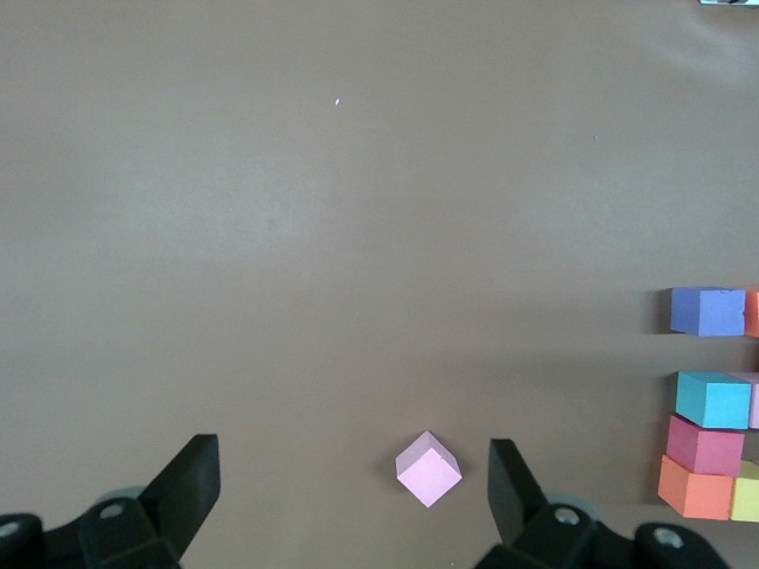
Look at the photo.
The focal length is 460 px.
(1) I need the width of the pink block @ (428, 471). Give it in centimeters.
Solution: 7.7cm
